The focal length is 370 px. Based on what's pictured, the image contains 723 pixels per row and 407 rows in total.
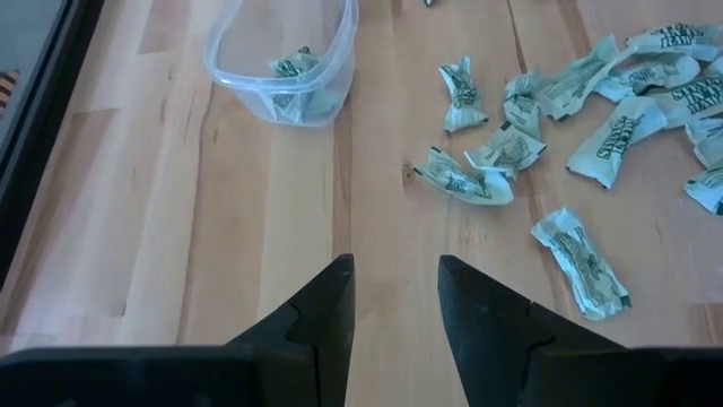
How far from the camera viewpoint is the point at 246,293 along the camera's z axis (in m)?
0.214

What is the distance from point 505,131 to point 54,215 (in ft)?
1.029

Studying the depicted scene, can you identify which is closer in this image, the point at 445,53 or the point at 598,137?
the point at 598,137

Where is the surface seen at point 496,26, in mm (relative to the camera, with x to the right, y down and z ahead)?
(94, -129, 260)

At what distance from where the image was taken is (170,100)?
283mm

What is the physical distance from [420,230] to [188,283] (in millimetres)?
145

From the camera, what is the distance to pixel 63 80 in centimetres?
30.0

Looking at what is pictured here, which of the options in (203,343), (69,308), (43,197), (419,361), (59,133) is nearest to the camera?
(419,361)

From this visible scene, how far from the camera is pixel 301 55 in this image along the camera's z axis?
9.81 inches

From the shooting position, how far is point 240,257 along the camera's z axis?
0.734 ft

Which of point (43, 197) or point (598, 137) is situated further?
point (43, 197)

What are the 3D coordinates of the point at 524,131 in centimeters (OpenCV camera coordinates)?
(9.6, -4.5, 21.9)

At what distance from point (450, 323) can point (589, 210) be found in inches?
5.88

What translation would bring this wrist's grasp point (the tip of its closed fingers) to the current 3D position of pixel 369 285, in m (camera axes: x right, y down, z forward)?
(-0.007, 0.025, 0.095)

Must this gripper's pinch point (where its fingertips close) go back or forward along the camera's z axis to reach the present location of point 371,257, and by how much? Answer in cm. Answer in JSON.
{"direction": "forward", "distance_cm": 10.1}

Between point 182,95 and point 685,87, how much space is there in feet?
1.102

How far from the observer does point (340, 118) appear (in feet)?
0.822

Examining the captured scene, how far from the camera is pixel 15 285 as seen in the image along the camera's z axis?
242 millimetres

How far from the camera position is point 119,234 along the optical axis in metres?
0.244

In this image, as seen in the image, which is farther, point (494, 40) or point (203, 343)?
point (494, 40)

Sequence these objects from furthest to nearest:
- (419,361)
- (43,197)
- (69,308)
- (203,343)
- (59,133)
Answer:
(59,133)
(43,197)
(69,308)
(203,343)
(419,361)

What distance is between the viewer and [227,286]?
0.218 metres

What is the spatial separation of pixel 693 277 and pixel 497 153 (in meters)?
0.113

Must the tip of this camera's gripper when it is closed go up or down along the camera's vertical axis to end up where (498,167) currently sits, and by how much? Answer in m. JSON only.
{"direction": "up", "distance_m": 0.040}

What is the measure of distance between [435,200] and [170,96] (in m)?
0.221

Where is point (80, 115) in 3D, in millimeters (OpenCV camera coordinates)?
(-230, -74, 292)

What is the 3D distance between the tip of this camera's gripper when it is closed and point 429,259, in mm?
99
